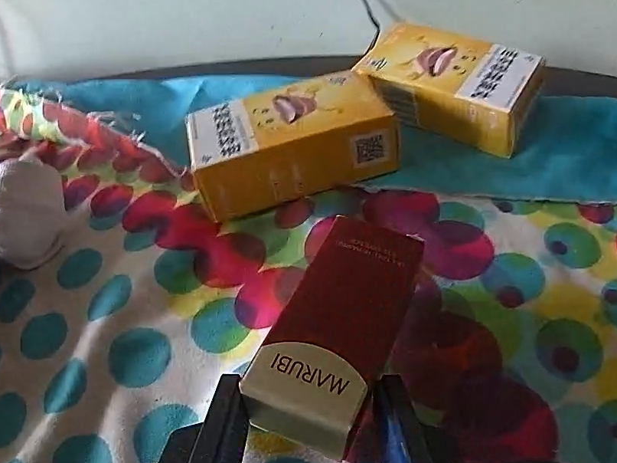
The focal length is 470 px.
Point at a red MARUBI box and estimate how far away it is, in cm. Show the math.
Position in the image: (341, 323)
Opposite edges: (283, 309), (389, 356)
Size in the image = sqrt((389 - 283)**2 + (356 - 309)**2) = 116 px
Real size ~ 2.8 cm
Distance from the camera = focal length * real size / size in the image = 470 * 2.8 / 116 = 11.3 cm
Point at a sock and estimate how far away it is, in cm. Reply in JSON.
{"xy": [13, 216], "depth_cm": 18.0}
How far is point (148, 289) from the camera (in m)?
0.179
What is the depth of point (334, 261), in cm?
12.6
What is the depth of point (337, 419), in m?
0.101
